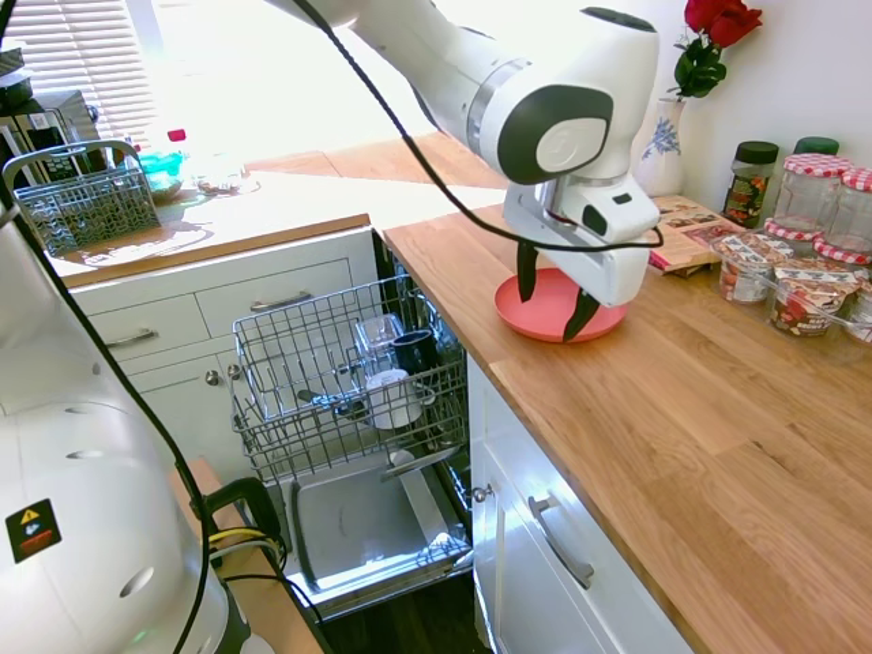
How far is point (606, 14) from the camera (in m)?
0.425
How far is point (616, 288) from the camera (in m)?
0.529
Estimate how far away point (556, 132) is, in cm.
42.2
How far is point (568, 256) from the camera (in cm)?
57.9
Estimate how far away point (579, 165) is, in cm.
45.4
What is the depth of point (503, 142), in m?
0.425
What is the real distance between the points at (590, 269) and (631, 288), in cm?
4.6
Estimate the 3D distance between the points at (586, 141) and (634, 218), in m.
0.100
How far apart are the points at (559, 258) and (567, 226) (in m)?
0.039
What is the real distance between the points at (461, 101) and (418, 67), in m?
0.050
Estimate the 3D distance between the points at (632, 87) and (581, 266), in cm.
18.3
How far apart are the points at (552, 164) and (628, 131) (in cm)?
9.4
